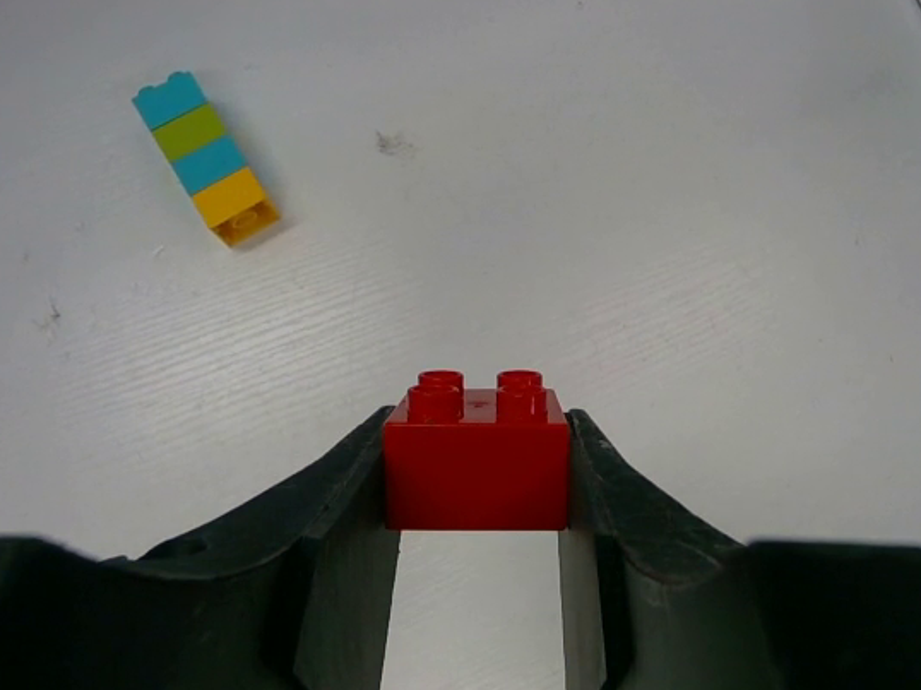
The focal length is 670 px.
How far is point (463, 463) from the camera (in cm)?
11.7
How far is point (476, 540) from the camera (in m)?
0.338
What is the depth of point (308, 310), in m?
0.346
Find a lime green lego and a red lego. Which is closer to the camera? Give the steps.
Lime green lego: pixel (187, 132), depth ≈ 32.2 cm
Red lego: pixel (476, 456), depth ≈ 11.6 cm
Comparison: 11.6 < 32.2
Closer to the camera: red lego
